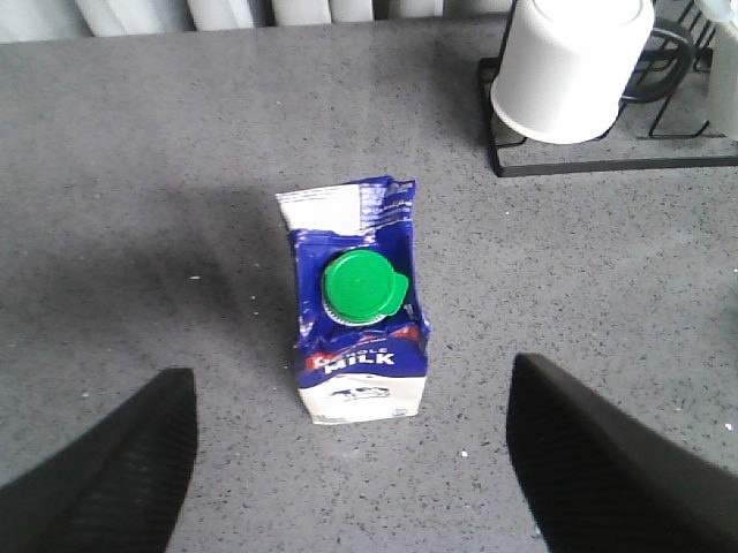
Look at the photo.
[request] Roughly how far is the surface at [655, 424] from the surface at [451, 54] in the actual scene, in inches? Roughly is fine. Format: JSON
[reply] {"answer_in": 15}
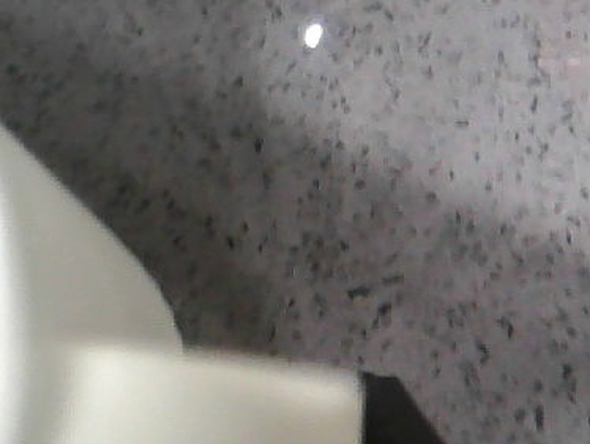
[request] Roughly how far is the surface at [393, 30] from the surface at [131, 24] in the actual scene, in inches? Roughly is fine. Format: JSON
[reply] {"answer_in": 2}
